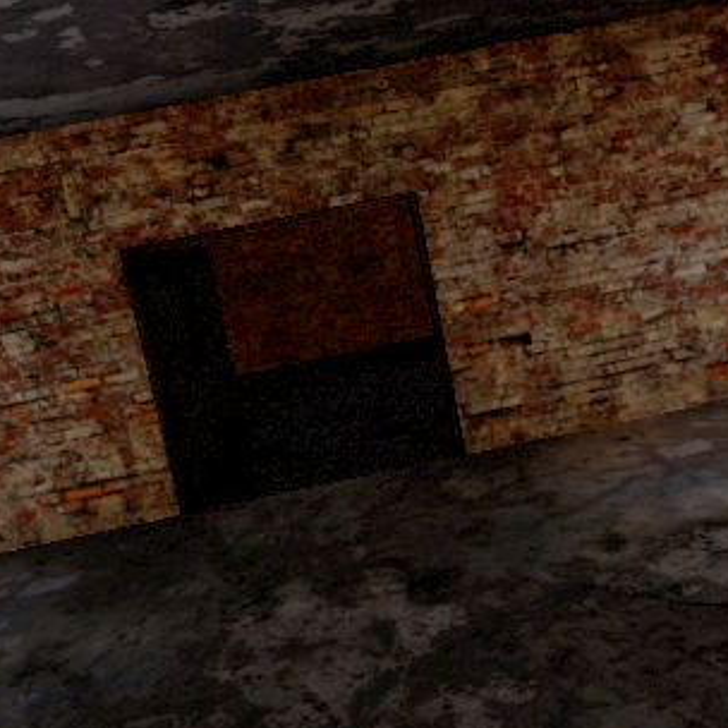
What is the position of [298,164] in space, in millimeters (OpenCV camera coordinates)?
(-513, -1594, 6027)

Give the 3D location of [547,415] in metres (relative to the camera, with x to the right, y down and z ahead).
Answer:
(1.53, 0.42, 6.37)

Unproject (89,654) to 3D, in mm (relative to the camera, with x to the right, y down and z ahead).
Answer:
(-1435, 1520, 4100)

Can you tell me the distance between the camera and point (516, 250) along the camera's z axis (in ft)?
20.3

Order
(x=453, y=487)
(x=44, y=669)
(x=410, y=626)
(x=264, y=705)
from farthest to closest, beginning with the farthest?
1. (x=453, y=487)
2. (x=44, y=669)
3. (x=410, y=626)
4. (x=264, y=705)

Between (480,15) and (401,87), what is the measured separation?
3.36 ft

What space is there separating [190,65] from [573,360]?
146 inches

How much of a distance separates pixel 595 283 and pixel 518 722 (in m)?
4.18

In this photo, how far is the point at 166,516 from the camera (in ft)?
20.8

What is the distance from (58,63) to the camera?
4.44m

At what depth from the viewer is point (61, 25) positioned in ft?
12.7

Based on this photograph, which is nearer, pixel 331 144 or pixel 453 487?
pixel 453 487

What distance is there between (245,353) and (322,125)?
9.56 meters

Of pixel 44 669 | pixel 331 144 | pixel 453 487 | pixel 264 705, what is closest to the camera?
pixel 264 705

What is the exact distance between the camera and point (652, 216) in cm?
620

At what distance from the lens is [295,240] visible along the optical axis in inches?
589

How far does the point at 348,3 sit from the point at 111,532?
4367mm

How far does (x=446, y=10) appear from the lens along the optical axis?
4.86 metres

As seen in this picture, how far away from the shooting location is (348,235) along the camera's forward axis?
49.2 feet

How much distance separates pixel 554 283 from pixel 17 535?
15.8 ft

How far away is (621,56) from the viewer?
6023mm

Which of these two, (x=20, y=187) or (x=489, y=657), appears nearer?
(x=489, y=657)

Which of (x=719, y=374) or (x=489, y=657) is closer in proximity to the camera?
(x=489, y=657)
